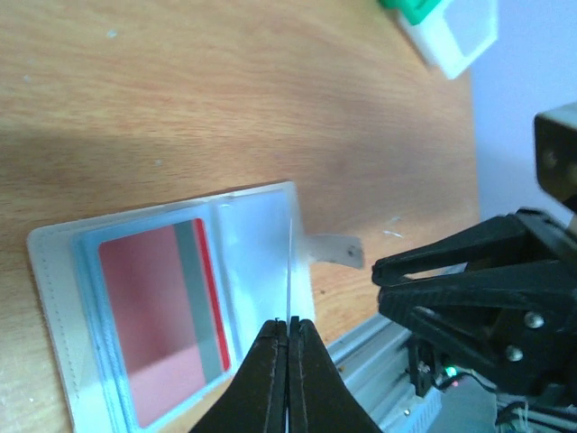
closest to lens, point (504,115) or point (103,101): point (103,101)
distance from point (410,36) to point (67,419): 46.4 centimetres
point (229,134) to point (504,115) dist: 61.2 centimetres
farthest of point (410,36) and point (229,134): point (410,36)
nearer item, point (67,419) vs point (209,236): point (67,419)
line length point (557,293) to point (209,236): 15.7 centimetres
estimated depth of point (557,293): 13.8 centimetres
